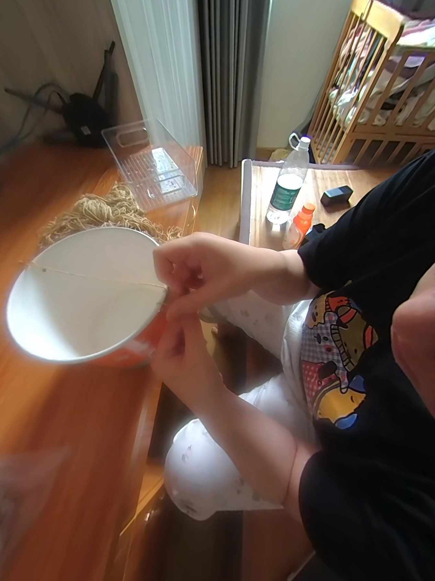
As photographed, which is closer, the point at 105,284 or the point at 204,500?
the point at 105,284

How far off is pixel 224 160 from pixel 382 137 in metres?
1.168

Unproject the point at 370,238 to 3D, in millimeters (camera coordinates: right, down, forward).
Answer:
(182, -62, 248)

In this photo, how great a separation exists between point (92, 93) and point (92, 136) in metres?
0.095

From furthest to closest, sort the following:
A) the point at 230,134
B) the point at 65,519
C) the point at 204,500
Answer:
the point at 230,134, the point at 204,500, the point at 65,519

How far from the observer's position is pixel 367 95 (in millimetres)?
923

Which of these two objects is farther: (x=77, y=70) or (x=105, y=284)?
(x=77, y=70)

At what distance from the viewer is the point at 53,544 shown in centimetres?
23.3

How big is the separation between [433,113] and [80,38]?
137.1 cm

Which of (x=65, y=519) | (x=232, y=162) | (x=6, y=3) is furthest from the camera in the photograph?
(x=232, y=162)

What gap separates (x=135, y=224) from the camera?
1.250ft

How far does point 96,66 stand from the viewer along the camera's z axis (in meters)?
0.490

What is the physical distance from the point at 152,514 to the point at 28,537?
12.09 inches

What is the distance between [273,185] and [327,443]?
1.225 m

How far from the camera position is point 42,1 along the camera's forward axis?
41.6 centimetres

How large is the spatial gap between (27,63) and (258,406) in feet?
3.171

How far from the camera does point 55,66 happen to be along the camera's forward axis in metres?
0.502

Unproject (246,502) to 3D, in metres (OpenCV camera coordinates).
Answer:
(0.051, 0.370, 0.364)

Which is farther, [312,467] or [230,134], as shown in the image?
[230,134]

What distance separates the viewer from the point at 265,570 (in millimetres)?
449

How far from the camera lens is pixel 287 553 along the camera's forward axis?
1.531 feet

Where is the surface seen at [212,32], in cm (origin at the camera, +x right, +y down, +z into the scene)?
(-3.2, -155.7, 125.7)

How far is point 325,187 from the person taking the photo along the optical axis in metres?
1.034
